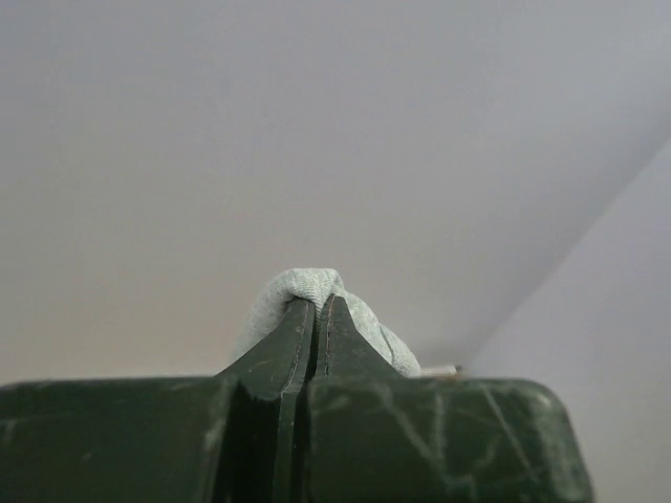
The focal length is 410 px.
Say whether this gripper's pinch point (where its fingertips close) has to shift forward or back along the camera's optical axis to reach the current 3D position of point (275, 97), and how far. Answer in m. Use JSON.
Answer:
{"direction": "forward", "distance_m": 0.248}

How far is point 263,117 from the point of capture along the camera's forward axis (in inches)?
16.09

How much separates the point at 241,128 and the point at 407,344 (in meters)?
0.566

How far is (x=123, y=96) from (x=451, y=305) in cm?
62.4

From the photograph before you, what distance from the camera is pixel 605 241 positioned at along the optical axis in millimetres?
725

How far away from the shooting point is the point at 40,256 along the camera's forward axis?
1.439 ft

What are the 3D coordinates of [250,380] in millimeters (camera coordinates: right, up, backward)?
(-16, -22, -73)

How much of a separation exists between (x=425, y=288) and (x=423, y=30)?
1.380ft

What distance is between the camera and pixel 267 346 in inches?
3.71

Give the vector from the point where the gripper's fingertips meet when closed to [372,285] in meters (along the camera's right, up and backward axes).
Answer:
(0.061, -0.029, -0.505)

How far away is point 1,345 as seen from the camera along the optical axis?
508 mm

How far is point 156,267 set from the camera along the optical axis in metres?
0.498

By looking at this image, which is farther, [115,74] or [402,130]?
[402,130]

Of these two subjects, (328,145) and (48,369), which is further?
(48,369)

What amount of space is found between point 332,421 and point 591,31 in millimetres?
582

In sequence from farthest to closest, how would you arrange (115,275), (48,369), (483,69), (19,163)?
(48,369) > (115,275) > (483,69) > (19,163)

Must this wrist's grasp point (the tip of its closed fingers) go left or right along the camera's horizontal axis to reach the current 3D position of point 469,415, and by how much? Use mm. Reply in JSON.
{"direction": "right", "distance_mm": 16}

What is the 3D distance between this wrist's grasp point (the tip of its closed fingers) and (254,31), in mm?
299

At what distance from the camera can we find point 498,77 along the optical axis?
1.514 feet

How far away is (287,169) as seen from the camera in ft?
1.506

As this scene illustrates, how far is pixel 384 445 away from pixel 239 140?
1.386ft

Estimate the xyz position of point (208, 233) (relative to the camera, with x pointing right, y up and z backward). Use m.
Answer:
(-0.155, 0.029, -0.487)

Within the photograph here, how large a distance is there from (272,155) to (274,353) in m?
0.379

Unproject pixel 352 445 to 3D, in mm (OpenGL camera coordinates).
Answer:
(1, -14, -31)

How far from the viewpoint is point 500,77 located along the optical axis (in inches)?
18.21

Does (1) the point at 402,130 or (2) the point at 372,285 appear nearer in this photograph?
(1) the point at 402,130

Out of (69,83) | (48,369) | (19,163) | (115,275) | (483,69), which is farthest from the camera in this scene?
(48,369)
